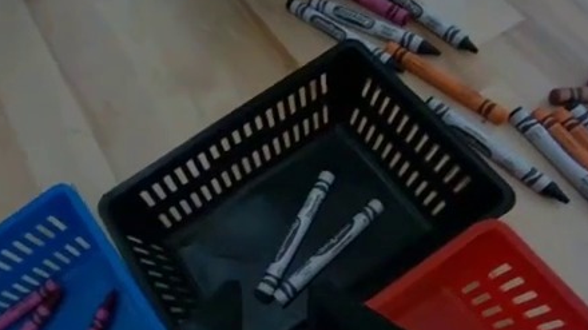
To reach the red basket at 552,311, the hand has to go right.
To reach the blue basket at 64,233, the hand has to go left.
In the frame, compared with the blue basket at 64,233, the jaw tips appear lower.
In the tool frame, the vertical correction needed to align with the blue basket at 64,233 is 3.1 cm down.
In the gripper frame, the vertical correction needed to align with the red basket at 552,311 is 3.8 cm down.
